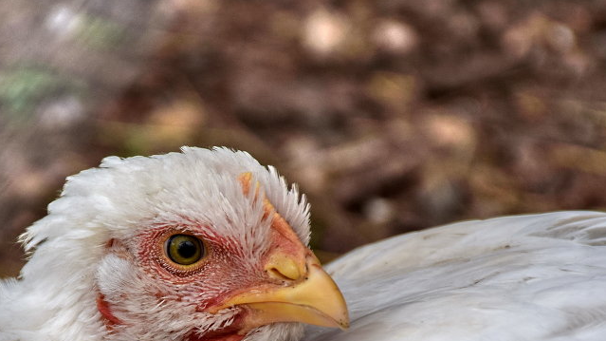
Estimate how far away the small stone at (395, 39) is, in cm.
406.2
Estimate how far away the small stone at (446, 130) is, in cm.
364.8
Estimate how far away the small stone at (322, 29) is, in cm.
409.0
